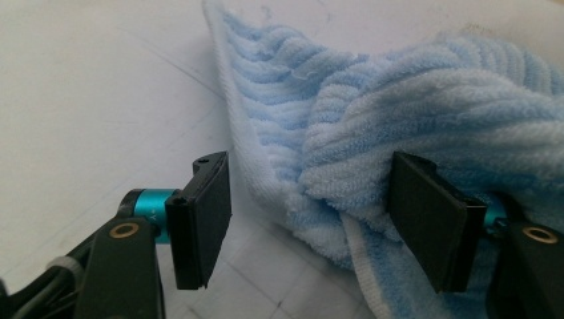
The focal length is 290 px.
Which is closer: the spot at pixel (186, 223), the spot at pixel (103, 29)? The spot at pixel (186, 223).
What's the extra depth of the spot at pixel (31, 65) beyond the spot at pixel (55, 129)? About 0.021 m.
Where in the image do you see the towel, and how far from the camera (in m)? (431, 113), 0.089 m
